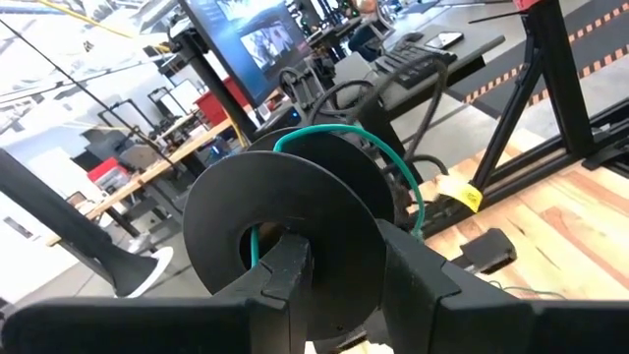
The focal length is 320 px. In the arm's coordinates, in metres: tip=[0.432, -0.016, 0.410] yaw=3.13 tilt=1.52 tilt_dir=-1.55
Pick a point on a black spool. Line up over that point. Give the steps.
Black spool: pixel (339, 236)
Where the gripper would land: below the picture
Offset right in the picture ~ 0.003 m
Offset up in the picture ~ -0.019 m, after correcting for the viewing angle (in raw pixels, the point is above the landing spot)
Picture right, in the arm's axes = (cos(yaw), sin(yaw)) = (cos(3.13), sin(3.13)) = (-1.000, 0.012)
Picture up, in the arm's axes = (-sin(yaw), cos(yaw)) = (-0.012, -1.000)
Move = offset right * picture right + offset up * picture up = 0.003 * (-1.000, 0.012) + (-0.019) * (-0.012, -1.000) = (-0.003, 0.019) m
New position = tip + move = (0.432, -0.016) + (-0.003, 0.019) = (0.429, 0.003) m
Distance to move = sqrt((-0.003)**2 + 0.019**2) = 0.019 m
Lined up already (within 0.02 m)? 0.019 < 0.02, so yes
